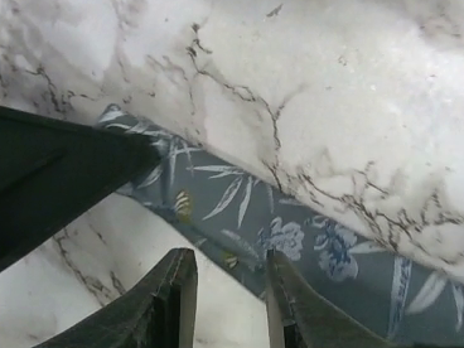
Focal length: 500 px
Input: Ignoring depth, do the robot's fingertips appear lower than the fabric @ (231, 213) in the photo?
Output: Yes.
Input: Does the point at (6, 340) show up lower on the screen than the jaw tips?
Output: Yes.
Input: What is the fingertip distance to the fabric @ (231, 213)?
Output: Approx. 6 centimeters.
